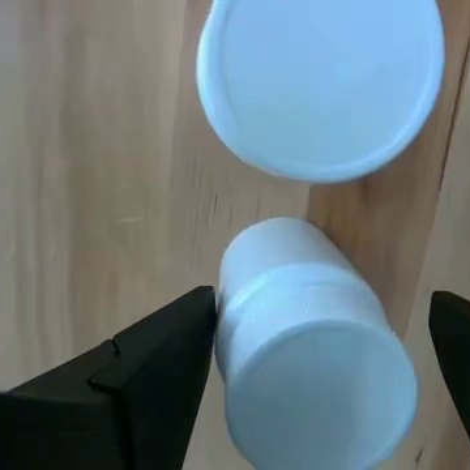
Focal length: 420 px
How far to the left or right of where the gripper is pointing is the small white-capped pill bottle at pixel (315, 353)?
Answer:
Left: 0.6 cm
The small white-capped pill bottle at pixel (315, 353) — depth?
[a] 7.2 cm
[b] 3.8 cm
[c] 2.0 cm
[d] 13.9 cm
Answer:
a
